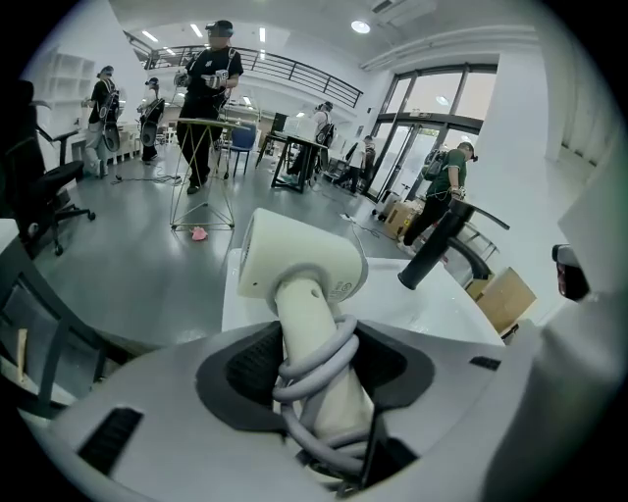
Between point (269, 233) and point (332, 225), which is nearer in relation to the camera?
point (269, 233)

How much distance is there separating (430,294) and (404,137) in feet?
14.68

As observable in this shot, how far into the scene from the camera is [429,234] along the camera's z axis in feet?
6.00

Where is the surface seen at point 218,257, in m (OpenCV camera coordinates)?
(-0.520, 0.038, 0.715)

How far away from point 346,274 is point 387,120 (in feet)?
17.88

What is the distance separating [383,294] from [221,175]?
2.27 metres

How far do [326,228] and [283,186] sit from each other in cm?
113.6

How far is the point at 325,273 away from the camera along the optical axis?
0.380ft

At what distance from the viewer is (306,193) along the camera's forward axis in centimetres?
220.1

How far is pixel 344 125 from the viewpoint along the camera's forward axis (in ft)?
15.54

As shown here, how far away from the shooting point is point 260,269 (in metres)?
0.10

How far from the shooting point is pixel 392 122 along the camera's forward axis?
10.171ft

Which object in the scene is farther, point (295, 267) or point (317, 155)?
point (317, 155)

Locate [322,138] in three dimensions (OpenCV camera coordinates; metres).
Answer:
(0.124, -1.837, 2.087)

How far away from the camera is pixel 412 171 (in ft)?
9.29

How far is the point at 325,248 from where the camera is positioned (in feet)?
0.38

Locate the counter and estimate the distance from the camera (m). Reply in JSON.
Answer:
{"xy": [393, 304], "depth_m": 0.205}

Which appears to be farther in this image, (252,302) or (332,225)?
(332,225)
